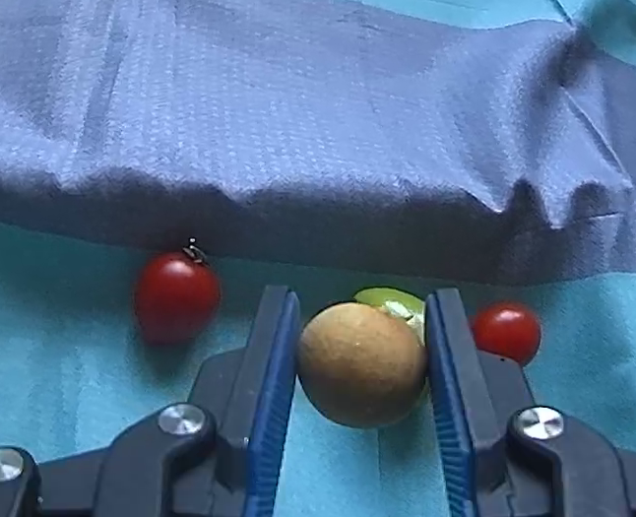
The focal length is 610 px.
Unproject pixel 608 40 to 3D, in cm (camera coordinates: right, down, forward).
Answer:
(18.7, -13.5, 33.7)

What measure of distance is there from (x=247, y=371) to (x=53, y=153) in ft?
0.406

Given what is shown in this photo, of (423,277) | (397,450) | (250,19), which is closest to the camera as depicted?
(397,450)

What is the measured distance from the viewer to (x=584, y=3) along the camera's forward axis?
315mm

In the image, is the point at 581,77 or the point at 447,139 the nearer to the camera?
the point at 447,139

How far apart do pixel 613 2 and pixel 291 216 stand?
0.284 m

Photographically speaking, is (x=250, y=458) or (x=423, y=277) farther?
(x=423, y=277)

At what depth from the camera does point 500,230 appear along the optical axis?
22.8 cm

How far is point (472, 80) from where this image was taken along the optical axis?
268 mm

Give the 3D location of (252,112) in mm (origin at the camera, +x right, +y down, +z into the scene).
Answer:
(-26, -56, 228)

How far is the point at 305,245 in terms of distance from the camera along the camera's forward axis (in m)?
0.213

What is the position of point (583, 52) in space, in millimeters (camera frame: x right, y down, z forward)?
(155, -117, 314)

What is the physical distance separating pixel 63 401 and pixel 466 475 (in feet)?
0.477

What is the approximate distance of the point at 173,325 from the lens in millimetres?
189

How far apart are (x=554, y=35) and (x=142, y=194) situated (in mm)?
231

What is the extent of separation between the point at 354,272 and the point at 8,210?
0.408ft

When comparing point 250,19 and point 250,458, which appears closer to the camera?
point 250,458

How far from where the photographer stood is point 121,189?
18.3cm

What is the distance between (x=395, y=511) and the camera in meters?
0.200

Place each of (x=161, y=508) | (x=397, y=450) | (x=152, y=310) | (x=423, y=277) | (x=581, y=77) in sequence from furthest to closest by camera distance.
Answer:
(x=581, y=77)
(x=423, y=277)
(x=397, y=450)
(x=152, y=310)
(x=161, y=508)

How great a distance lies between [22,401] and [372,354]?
0.127 metres

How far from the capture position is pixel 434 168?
22.8 cm

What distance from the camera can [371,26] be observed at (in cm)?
28.2
